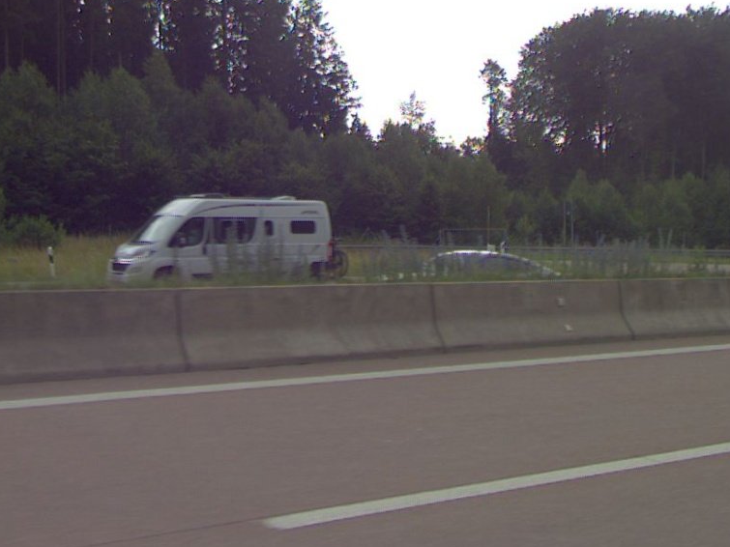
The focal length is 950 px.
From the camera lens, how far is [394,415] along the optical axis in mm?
7428

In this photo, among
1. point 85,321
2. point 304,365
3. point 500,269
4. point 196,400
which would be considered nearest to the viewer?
point 196,400

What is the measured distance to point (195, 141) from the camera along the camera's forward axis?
6616cm

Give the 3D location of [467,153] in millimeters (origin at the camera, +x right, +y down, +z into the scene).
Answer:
(8247, -9674, 80746)

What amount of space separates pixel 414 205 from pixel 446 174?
3899 millimetres

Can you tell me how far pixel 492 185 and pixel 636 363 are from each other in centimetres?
6868

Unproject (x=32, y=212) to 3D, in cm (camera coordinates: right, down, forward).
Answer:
(-1685, -296, 4631)

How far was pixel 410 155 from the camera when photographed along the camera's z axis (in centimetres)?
7618

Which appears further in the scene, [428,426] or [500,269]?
[500,269]

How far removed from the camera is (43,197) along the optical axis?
54.6 m

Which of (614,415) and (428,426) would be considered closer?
(428,426)

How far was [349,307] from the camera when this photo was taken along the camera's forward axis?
11.1m

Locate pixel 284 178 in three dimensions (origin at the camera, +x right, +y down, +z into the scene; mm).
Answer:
(-5486, -6115, 63564)

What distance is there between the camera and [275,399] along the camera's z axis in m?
8.00

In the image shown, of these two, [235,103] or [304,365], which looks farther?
[235,103]

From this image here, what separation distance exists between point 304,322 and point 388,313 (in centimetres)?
123

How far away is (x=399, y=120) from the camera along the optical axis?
3035 inches

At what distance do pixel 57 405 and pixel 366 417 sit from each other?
2434 mm

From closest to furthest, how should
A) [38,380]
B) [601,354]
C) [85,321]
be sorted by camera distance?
[38,380]
[85,321]
[601,354]

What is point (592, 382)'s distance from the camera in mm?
9500

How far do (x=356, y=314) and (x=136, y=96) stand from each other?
53873 mm

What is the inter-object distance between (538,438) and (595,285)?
729 cm

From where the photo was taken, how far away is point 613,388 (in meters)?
9.11
